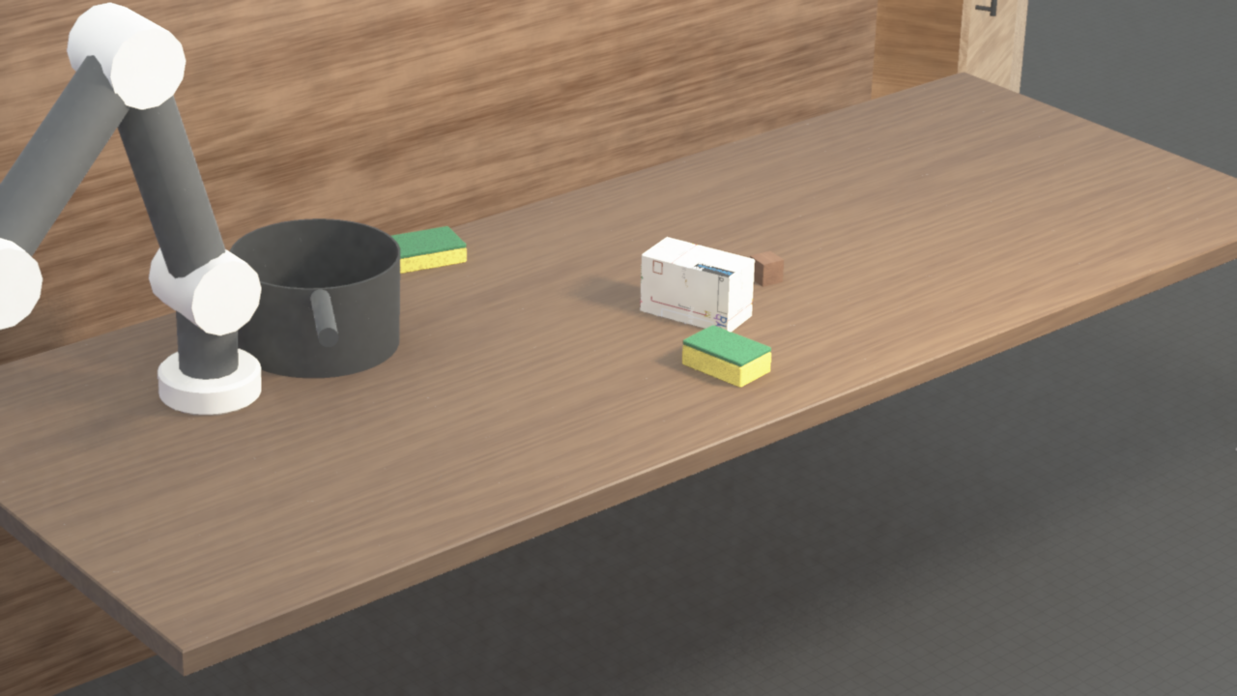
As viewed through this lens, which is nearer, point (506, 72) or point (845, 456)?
point (506, 72)

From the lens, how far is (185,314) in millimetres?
2986

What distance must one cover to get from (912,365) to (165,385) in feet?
2.850

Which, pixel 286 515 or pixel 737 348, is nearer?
pixel 286 515

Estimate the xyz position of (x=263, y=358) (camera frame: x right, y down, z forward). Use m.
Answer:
(-0.411, 0.012, 3.124)

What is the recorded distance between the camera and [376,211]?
3.681 m

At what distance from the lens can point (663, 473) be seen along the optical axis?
9.712 feet

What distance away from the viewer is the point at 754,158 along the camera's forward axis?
374.6 centimetres

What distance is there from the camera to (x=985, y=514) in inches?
161.75

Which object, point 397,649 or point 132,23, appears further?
point 397,649

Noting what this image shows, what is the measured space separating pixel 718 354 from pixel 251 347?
541mm

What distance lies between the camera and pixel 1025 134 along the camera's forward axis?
12.620 ft

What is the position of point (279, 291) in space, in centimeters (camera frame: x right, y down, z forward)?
(-38.5, -6.4, 307.1)

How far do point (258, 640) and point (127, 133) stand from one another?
58.1cm

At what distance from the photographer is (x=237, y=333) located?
10.006 feet

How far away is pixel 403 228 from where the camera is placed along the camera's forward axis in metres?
3.724

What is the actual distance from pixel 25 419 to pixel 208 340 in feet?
0.728
